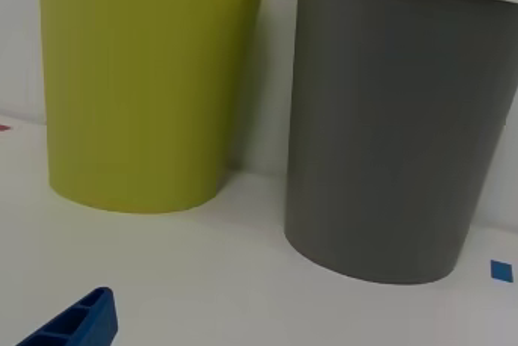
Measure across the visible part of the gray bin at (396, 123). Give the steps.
True size ≈ 15.9 cm
Edges: (292, 116), (492, 150)
Size in pixels = √((492 - 292)² + (150 - 116)²) = 203 px
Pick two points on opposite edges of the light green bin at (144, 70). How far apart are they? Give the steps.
True size ≈ 16.1 cm
Edges: (44, 60), (236, 92)
Size in pixels = √((236 - 44)² + (92 - 60)²) = 195 px
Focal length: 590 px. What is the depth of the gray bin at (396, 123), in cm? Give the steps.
Depth = focal length × true size / size in pixels = 590 × 15.9 / 203 = 46.2 cm
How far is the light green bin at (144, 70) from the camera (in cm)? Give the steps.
Depth = focal length × true size / size in pixels = 590 × 16.1 / 195 = 48.7 cm
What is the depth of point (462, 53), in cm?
40.4
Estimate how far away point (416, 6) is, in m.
0.390
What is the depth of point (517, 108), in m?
0.595
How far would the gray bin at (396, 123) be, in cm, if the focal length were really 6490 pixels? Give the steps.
Depth = focal length × true size / size in pixels = 6490 × 15.9 / 203 = 508.3 cm
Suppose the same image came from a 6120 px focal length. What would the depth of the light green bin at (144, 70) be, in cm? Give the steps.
Depth = focal length × true size / size in pixels = 6120 × 16.1 / 195 = 505.3 cm
